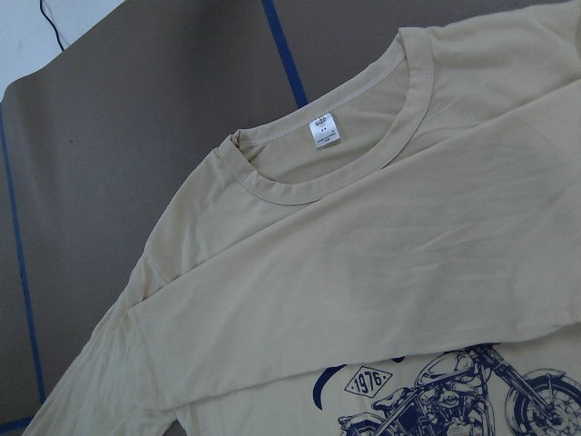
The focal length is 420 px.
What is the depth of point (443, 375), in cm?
28.7
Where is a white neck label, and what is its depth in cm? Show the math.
Position in the image: (326, 130)
Edge pixels: (313, 135), (335, 124)
Apparent size = √((335 - 313)² + (135 - 124)²) = 25 px
Physical size ≈ 2.0 cm
Depth = focal length · physical size / apparent size = 420 · 2.0 / 25 = 33.6 cm
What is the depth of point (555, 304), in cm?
26.0
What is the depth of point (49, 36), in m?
0.69
